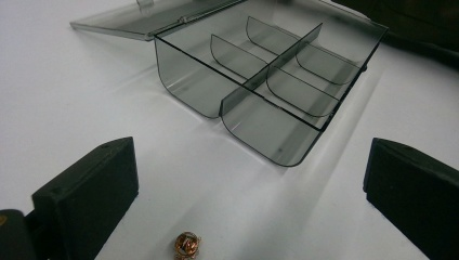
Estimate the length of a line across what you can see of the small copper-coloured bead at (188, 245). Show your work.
Actual span ~ 1.2 cm
Edges: (174, 245), (198, 245)
Span in the image = 198 - 174 = 24 px
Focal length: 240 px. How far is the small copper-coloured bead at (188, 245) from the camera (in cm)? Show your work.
Depth = focal length * actual span / span in the image = 240 * 1.2 / 24 = 12.0 cm
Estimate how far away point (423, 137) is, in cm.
20.1
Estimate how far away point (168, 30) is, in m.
0.163
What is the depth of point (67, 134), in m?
0.151
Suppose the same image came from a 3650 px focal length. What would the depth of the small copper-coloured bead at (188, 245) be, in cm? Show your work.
Depth = focal length * actual span / span in the image = 3650 * 1.2 / 24 = 182.5 cm
